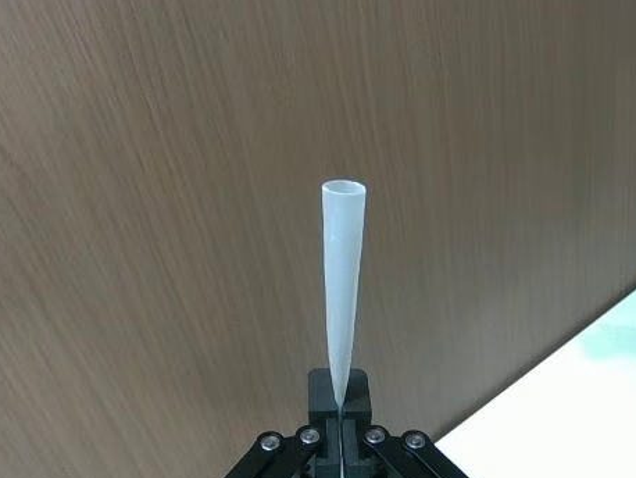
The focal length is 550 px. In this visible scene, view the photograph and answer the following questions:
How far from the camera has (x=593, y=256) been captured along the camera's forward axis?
497 millimetres

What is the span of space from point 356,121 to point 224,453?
0.211m

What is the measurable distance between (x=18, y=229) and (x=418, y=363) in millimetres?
280

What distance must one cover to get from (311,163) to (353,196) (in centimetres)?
17.5

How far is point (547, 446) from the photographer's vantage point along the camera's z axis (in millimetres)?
405

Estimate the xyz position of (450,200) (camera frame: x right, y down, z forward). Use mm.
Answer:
(90, -26, 373)

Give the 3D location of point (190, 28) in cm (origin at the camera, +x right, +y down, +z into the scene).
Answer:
(-5.7, -9.4, 25.0)

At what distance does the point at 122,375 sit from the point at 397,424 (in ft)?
0.717

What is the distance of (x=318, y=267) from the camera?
326 millimetres

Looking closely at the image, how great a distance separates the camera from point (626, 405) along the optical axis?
0.427 meters

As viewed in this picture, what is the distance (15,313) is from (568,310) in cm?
44.8

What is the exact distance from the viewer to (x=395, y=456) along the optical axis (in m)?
0.147

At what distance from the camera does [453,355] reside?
16.56 inches

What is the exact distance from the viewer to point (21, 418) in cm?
25.1

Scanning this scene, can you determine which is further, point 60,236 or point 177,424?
point 177,424

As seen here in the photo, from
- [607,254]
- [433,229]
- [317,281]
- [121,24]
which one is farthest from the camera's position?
[607,254]

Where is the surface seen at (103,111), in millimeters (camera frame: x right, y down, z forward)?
(-93, -55, 238)

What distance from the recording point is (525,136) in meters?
0.399

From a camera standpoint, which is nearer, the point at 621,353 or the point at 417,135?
the point at 417,135

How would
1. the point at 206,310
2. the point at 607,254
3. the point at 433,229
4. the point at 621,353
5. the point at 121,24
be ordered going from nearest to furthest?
1. the point at 121,24
2. the point at 206,310
3. the point at 433,229
4. the point at 621,353
5. the point at 607,254

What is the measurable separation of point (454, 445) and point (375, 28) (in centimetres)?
31.1

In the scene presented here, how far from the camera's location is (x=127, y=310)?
0.875 ft

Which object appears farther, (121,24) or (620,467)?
(620,467)
